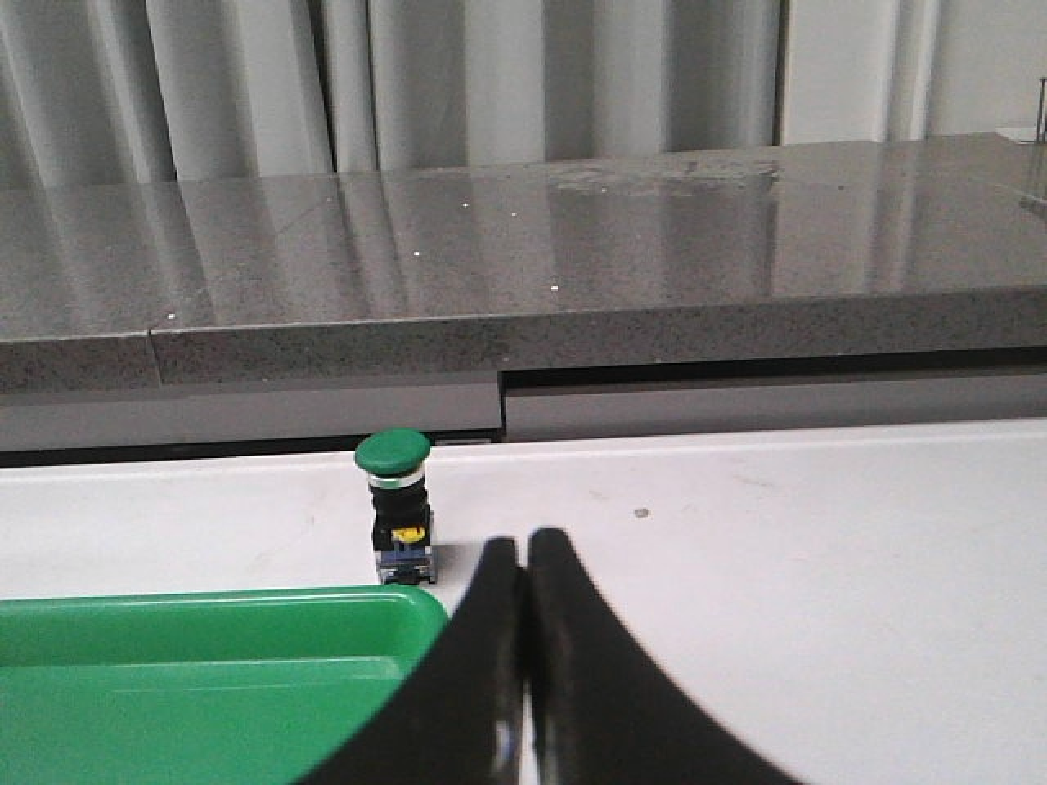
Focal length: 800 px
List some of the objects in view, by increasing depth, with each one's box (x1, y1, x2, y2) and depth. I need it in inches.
green plastic tray: [0, 587, 447, 785], 14.5 in
small bottle with green cap: [355, 428, 437, 585], 15.6 in

